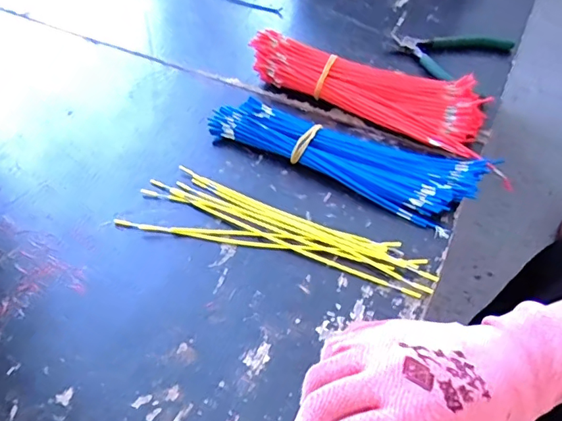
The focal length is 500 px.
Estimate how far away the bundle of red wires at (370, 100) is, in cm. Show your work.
Edges: (252, 67), (484, 120)
Physical span ~ 25.2 cm
Span in pixels = sqrt((484 - 252)**2 + (120 - 67)**2) = 238 px
Depth = focal length * physical span / span in pixels = 500 * 25.2 / 238 = 52.9 cm
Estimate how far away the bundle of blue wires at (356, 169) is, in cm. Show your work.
Edges: (209, 128), (475, 195)
Physical span ~ 26.3 cm
Span in pixels = sqrt((475 - 209)**2 + (195 - 128)**2) = 274 px
Depth = focal length * physical span / span in pixels = 500 * 26.3 / 274 = 48.0 cm
